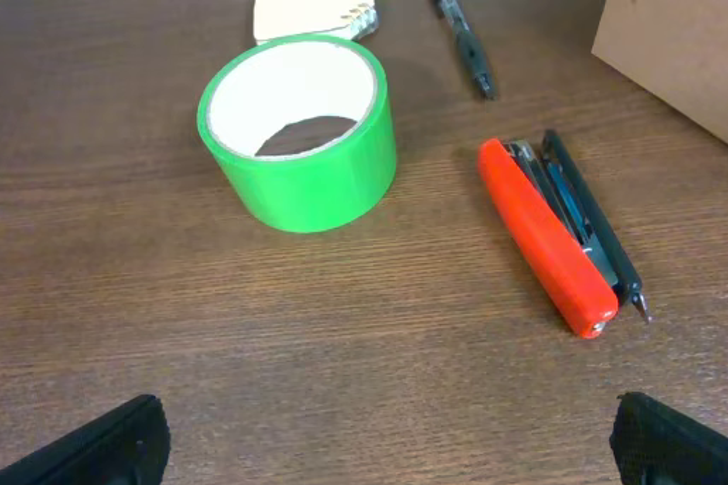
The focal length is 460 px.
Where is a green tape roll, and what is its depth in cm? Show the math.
Pixel: (306, 77)
Edge pixels: (283, 39), (309, 231)
Span in the image = √((309 − 283)² + (231 − 39)²) = 194 px
True span ≈ 9.7 cm
Distance = focal length × true span / span in the image = 460 × 9.7 / 194 = 23.0 cm
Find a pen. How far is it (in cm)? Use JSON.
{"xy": [470, 47], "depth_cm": 28.2}
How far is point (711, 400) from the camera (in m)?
0.176
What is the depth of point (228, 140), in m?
0.218
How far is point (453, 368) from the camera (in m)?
0.192
